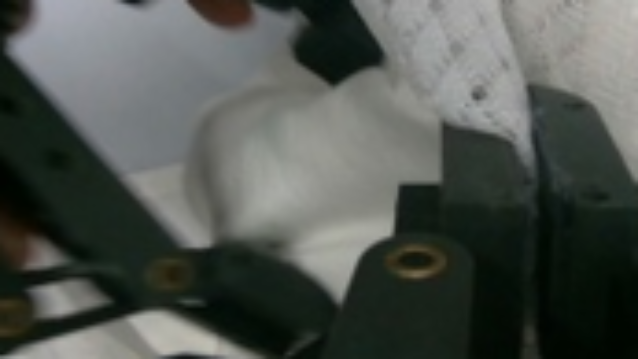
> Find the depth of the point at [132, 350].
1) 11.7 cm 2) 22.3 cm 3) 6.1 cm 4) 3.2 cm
2) 22.3 cm
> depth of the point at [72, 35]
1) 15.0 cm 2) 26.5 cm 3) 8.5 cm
2) 26.5 cm
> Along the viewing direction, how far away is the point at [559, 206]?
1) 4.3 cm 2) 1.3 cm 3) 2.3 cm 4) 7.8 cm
4) 7.8 cm
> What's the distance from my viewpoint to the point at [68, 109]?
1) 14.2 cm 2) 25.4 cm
2) 25.4 cm
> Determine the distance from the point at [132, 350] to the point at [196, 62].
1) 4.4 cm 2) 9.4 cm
2) 9.4 cm
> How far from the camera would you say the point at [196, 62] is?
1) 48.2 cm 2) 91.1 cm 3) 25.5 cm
3) 25.5 cm
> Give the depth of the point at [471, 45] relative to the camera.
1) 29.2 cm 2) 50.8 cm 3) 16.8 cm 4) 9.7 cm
4) 9.7 cm
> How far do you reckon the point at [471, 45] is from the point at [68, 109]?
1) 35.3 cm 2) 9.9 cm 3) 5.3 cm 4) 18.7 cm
4) 18.7 cm
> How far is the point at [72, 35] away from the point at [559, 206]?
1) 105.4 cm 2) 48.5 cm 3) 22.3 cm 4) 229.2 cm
3) 22.3 cm
